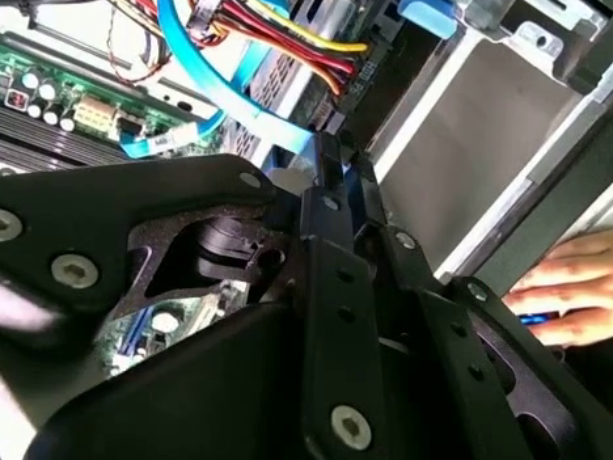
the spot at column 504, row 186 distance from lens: 17.6 cm
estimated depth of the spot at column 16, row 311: 6.5 cm
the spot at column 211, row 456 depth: 6.2 cm
